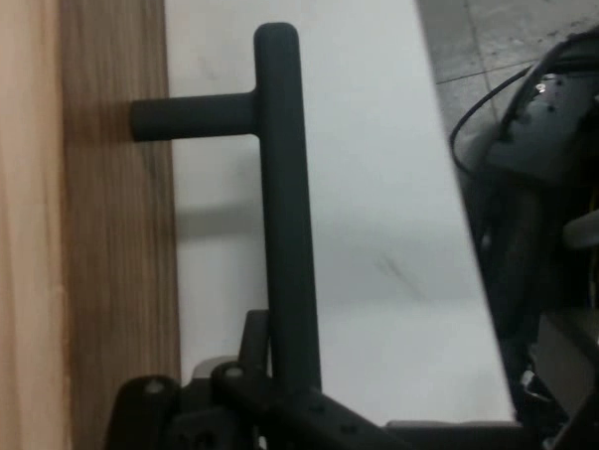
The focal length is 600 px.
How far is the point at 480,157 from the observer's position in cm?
72.3

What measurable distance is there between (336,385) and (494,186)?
1.567ft

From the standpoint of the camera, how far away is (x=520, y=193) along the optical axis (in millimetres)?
651

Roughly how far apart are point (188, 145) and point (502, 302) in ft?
1.517

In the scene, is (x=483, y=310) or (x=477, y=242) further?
(x=477, y=242)

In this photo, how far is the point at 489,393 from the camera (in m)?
0.248

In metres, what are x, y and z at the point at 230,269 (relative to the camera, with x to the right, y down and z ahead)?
(-0.030, 0.019, 0.261)

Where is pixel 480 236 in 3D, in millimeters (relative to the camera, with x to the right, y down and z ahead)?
(200, 13, 668)

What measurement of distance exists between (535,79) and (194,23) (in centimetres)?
49.3

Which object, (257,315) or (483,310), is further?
(483,310)

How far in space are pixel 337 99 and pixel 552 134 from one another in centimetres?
46.6

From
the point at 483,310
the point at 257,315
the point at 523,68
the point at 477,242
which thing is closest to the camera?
the point at 257,315

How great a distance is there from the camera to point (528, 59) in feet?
2.665

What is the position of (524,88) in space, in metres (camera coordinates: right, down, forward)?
(0.245, -0.149, 0.658)

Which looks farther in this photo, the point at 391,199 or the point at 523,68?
the point at 523,68

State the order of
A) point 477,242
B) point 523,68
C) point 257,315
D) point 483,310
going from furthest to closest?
point 523,68, point 477,242, point 483,310, point 257,315

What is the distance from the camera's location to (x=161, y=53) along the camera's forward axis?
0.253m

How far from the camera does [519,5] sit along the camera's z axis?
822mm

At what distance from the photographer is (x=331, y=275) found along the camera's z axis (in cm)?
25.8

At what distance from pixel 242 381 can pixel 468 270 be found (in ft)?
0.511

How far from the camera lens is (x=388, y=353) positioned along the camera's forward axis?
0.253 meters

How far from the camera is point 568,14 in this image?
81.6 cm

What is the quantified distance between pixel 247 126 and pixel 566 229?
0.535 meters
